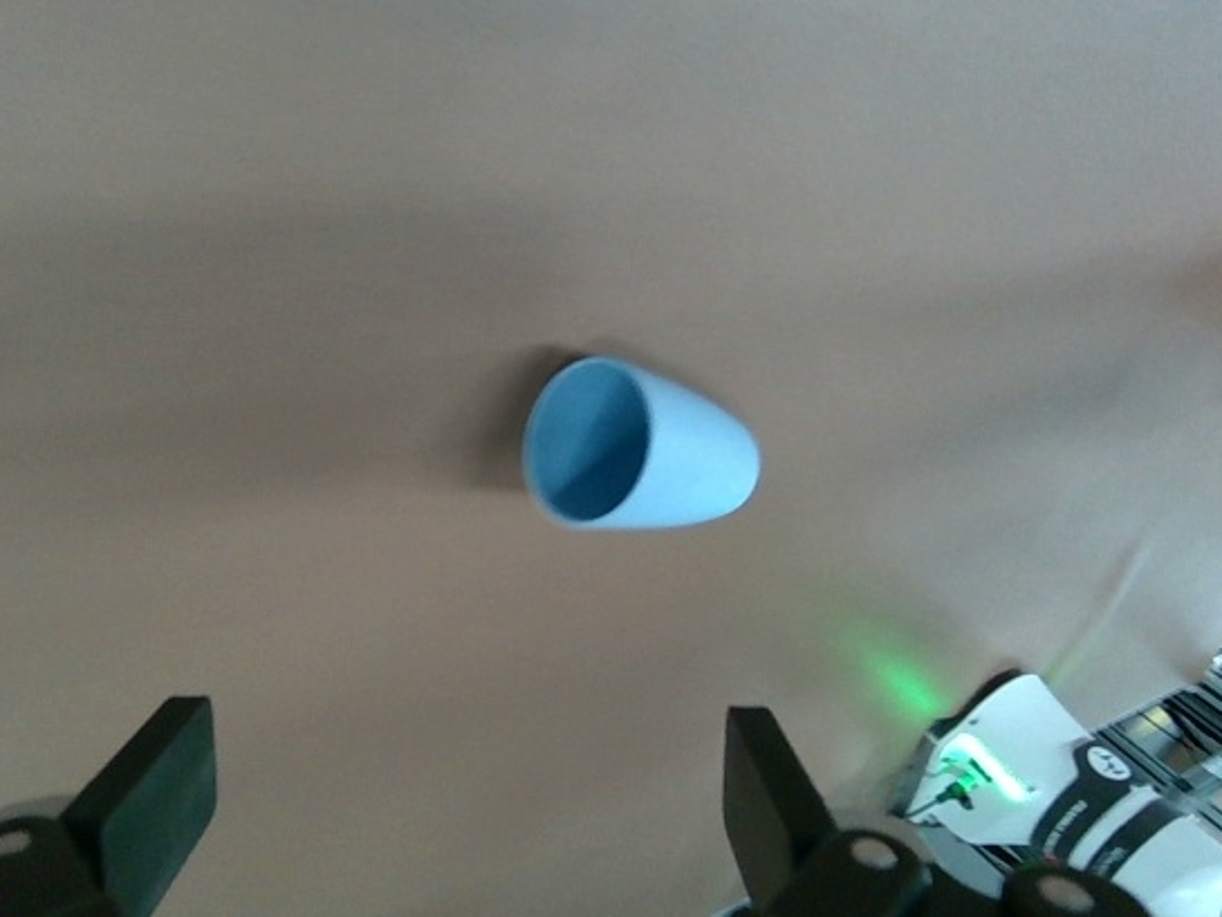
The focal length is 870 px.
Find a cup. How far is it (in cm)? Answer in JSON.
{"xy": [611, 442], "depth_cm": 43.2}
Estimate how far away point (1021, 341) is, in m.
0.604
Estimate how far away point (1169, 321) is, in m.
0.695
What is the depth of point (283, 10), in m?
0.283
